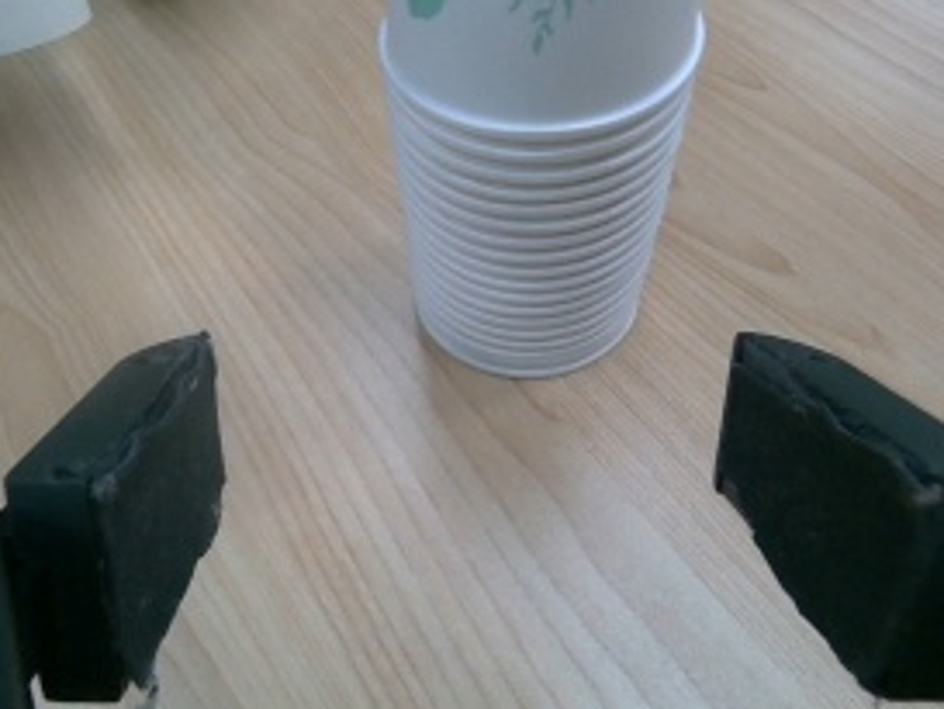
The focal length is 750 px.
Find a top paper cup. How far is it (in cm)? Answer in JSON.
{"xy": [541, 15], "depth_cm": 13.4}
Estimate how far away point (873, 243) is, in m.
0.24
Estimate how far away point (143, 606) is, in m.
0.07
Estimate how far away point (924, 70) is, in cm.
28.8
